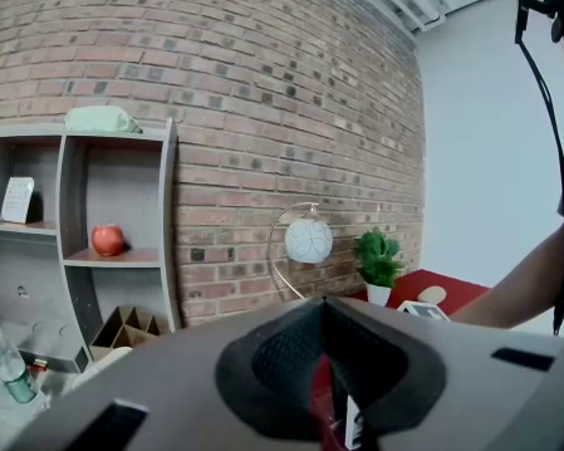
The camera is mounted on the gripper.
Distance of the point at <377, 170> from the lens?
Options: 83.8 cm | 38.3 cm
83.8 cm
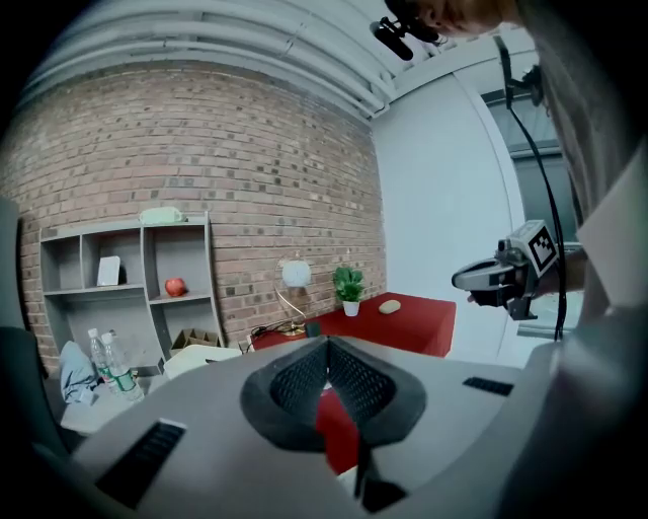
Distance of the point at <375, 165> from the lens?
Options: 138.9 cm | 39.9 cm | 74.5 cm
138.9 cm
